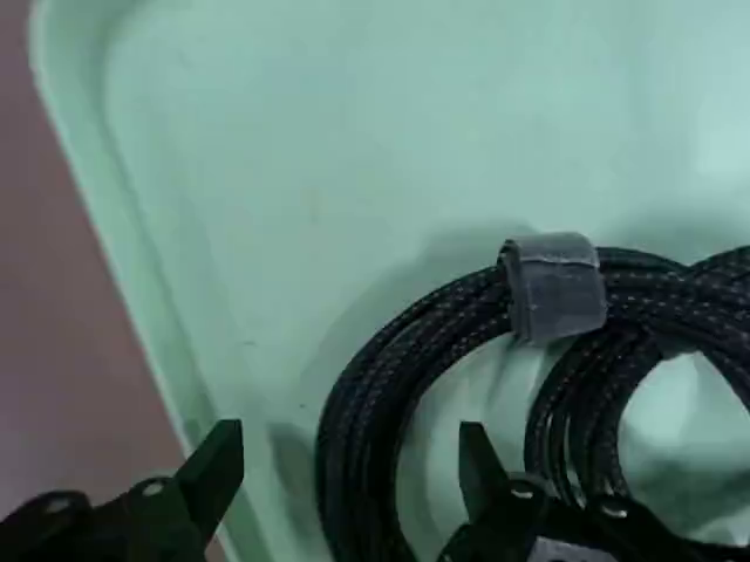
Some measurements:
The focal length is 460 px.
### How far is the grey strap at pixel (552, 287) from me, looking through this camera, in inches? Digits only.
4.8

### How wide should I open the fingers to get around the grey strap at pixel (552, 287), in inches? Digits only.
0.9

